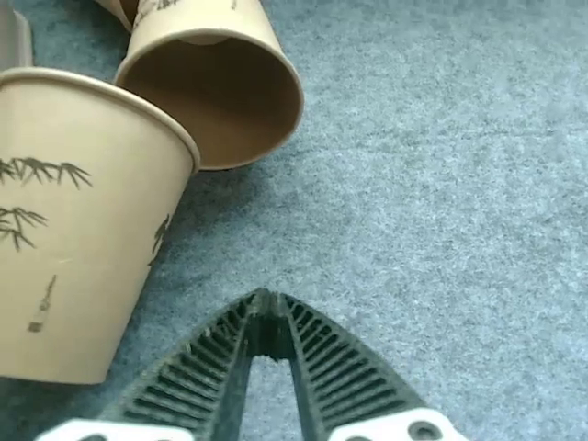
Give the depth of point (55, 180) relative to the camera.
I'd say 4.7 in.

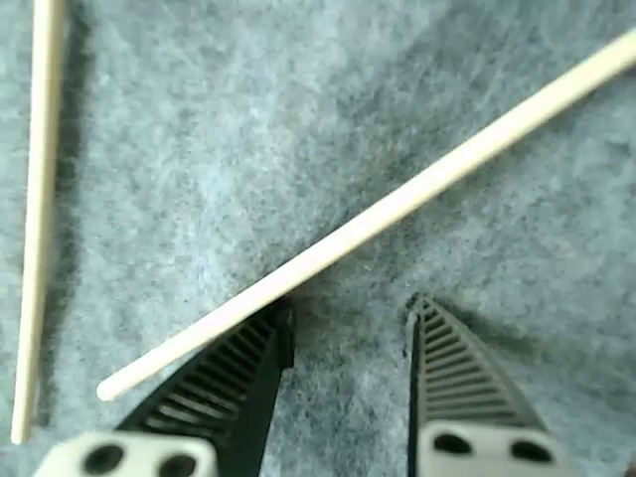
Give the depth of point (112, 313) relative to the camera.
I'd say 5.9 in.

